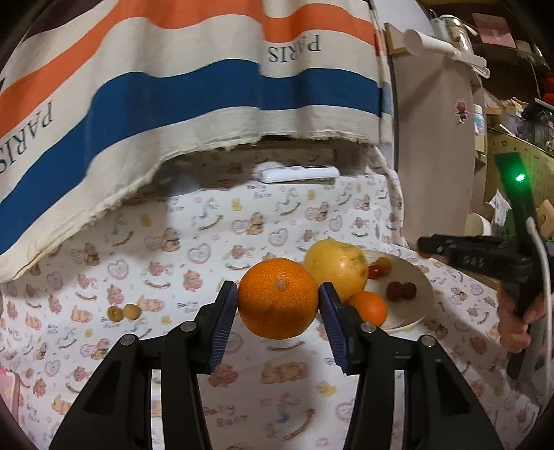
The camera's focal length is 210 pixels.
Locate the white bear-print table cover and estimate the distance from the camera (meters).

x=256, y=192, 0.312 m

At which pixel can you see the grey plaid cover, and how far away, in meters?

No grey plaid cover visible

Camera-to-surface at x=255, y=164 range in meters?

Approx. 0.409 m

